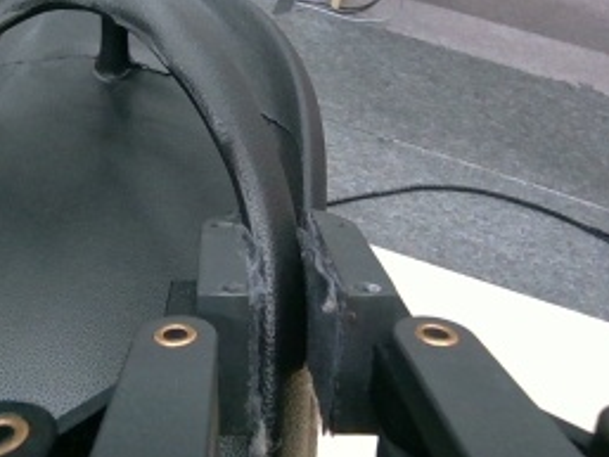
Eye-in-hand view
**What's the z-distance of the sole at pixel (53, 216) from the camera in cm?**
15.1

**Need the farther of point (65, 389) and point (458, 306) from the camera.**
point (458, 306)

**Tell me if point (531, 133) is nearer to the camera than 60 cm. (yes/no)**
no

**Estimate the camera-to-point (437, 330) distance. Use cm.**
7.6

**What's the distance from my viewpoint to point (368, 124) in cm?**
129.2

